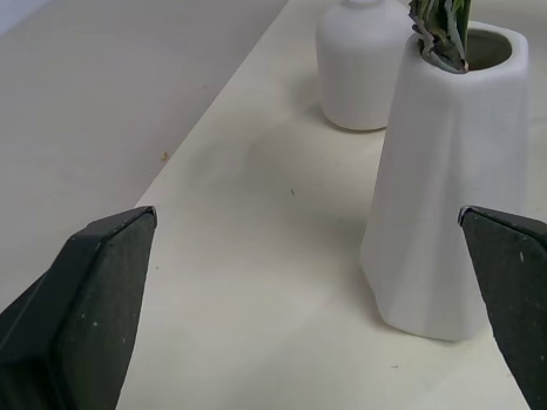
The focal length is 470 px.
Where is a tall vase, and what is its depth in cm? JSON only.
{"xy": [457, 134], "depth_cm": 15.4}
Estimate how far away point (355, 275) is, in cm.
25.3
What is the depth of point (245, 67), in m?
0.44
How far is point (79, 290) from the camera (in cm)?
6.5
